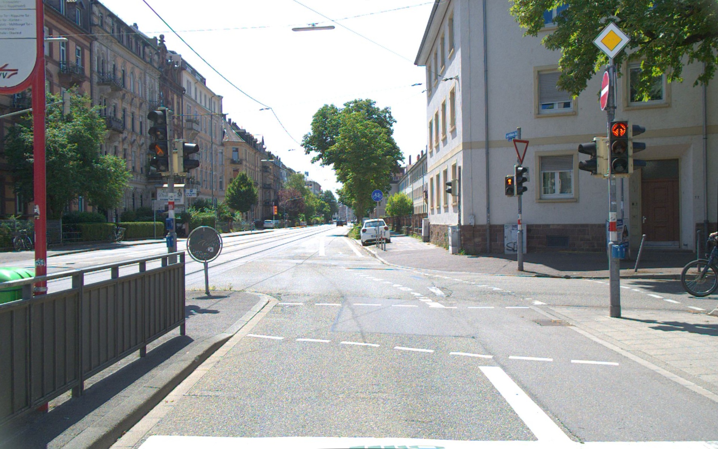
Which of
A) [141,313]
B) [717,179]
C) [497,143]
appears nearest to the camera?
[141,313]

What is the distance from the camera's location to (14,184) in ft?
127

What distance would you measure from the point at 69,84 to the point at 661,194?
4083 cm

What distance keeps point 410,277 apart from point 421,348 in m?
8.68

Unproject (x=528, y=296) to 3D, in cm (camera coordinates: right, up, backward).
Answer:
(333, -147, -1228)

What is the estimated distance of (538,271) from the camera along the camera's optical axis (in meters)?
17.8

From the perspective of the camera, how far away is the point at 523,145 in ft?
60.0

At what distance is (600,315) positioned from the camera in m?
9.92

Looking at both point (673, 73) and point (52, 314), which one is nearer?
point (52, 314)

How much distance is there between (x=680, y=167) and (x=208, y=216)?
50.5 meters

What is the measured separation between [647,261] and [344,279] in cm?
950

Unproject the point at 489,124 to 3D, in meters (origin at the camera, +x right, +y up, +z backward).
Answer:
(4.74, 3.51, -23.00)

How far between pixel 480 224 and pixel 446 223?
5072 millimetres

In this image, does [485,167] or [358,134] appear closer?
[485,167]

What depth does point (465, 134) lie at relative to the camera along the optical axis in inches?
917

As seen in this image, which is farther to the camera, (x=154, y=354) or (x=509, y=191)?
(x=509, y=191)

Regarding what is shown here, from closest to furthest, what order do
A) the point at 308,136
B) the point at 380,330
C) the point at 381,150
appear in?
the point at 380,330
the point at 381,150
the point at 308,136

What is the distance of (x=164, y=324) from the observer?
6.82 meters

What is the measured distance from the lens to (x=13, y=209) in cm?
3855

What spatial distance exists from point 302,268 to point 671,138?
1315cm

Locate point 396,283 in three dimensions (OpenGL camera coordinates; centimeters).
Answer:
(78, -143, -1462)

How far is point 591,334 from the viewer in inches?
332

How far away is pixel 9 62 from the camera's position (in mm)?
4373
